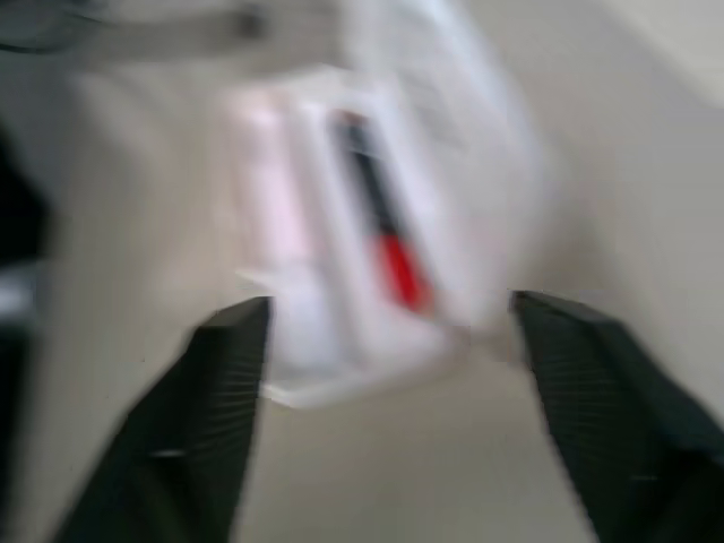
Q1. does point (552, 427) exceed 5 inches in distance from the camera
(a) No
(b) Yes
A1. a

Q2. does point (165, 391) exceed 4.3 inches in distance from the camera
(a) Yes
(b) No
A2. b

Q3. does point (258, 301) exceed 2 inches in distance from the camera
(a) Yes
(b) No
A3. a

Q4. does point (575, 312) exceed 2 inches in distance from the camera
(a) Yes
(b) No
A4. a

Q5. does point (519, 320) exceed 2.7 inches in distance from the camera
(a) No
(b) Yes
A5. b

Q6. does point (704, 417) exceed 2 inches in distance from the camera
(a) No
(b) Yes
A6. b

